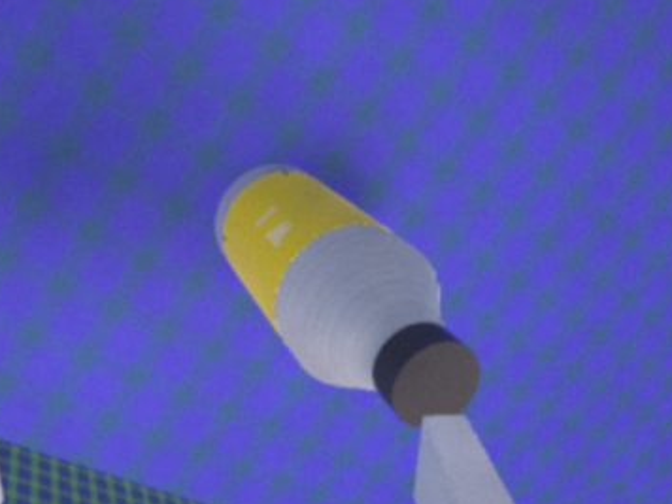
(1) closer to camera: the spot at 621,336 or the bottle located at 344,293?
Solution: The bottle located at 344,293
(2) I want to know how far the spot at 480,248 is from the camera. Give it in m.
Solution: Approx. 0.397 metres
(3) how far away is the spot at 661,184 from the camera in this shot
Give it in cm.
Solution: Approx. 43.5 centimetres
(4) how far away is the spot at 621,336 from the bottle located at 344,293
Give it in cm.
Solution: Approx. 31.8 centimetres
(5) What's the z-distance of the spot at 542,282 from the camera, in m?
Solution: Approx. 0.426 metres
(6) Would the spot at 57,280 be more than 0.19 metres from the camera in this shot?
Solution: Yes
